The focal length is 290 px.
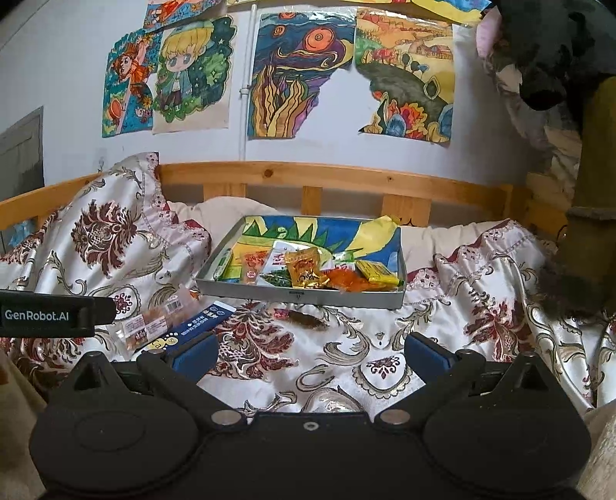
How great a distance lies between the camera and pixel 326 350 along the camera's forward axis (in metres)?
0.353

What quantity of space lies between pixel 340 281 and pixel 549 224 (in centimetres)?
48.6

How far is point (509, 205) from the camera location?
57.2 centimetres

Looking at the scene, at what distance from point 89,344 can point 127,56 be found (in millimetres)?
914

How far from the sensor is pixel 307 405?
0.262 m

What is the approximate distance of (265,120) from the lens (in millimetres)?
665

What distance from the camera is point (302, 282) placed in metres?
0.469

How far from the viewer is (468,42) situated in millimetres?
498

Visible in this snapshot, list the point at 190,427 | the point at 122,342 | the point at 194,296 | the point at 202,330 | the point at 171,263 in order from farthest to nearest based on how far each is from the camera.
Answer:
the point at 171,263, the point at 194,296, the point at 202,330, the point at 122,342, the point at 190,427

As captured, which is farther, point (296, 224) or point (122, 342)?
point (296, 224)

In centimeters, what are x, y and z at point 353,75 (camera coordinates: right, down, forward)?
(10.5, -47.1, 59.4)

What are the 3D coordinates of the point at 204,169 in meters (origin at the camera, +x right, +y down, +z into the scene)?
(-0.270, -0.244, 0.667)

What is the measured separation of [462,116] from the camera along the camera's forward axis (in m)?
0.589

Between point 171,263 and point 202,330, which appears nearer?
point 202,330

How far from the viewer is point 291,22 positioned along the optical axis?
0.549 meters

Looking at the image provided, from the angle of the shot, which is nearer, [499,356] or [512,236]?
[499,356]

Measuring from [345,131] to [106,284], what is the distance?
0.622 m

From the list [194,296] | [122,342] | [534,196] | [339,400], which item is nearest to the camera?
[339,400]

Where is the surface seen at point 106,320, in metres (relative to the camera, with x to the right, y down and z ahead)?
(-0.124, 0.033, 0.140)

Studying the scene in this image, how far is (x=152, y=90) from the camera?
2.128 ft

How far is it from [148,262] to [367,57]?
673 millimetres

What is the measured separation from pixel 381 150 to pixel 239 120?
0.374m

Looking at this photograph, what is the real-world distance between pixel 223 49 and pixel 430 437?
0.868 m
